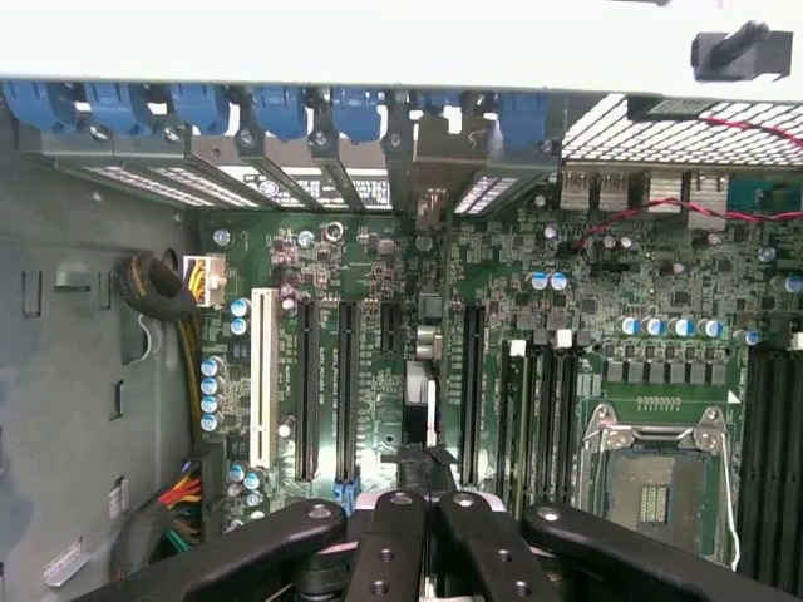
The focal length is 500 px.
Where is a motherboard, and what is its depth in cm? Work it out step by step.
Pixel: (540, 344)
Edge pixels: (204, 341), (746, 381)
Size in pixels = sqrt((746 - 204)**2 + (381 - 341)**2) = 543 px
Real size ~ 27.4 cm
Distance from the camera = focal length * real size / size in pixels = 500 * 27.4 / 543 = 25.2 cm
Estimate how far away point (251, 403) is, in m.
0.24
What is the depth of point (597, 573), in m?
0.09
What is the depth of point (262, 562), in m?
0.09
